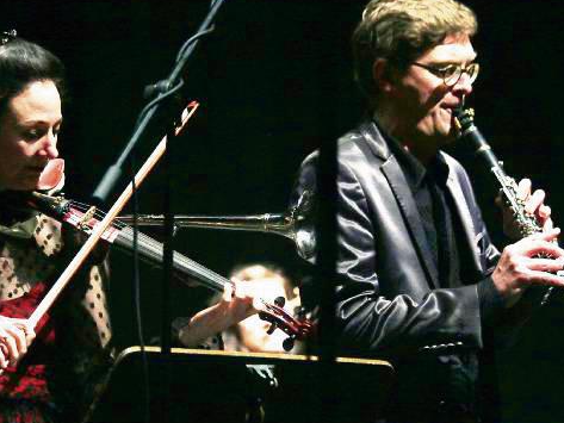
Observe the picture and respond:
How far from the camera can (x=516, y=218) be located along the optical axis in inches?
213

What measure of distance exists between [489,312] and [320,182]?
4.23 ft

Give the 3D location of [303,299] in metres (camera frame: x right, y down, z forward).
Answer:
(0.05, 0.22, 5.25)

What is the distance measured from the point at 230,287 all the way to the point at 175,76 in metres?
1.19

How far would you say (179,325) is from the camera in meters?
5.47

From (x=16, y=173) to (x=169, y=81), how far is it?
136 cm

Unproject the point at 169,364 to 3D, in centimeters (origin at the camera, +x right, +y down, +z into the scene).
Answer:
(-22, 30, 420)

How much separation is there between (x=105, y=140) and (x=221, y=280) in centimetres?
238

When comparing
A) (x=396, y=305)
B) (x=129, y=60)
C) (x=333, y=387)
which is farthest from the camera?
(x=129, y=60)

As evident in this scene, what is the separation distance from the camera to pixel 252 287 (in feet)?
16.8

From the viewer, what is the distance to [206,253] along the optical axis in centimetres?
754

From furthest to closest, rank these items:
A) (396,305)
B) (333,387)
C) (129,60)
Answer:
(129,60) > (396,305) > (333,387)

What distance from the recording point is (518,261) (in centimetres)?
484

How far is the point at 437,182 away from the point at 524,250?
75 cm

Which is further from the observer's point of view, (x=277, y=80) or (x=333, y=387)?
(x=277, y=80)

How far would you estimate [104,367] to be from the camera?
540cm

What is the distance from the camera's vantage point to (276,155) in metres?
7.59

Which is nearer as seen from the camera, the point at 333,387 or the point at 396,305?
the point at 333,387

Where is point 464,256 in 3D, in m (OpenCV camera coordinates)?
(0.47, 0.12, 5.47)

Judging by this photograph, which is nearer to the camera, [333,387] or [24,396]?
[333,387]

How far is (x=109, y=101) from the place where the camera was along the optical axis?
7399 millimetres

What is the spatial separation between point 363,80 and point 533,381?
2.53 m

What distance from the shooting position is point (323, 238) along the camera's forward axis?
144 inches
